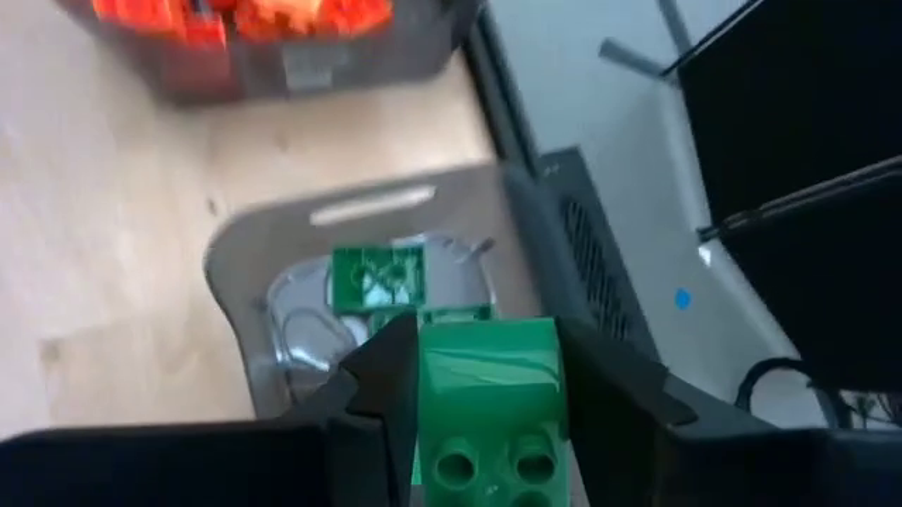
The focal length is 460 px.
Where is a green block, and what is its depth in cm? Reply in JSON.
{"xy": [377, 272], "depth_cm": 23.3}
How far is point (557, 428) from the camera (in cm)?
8.2
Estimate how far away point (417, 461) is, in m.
0.083
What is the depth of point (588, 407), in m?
0.084
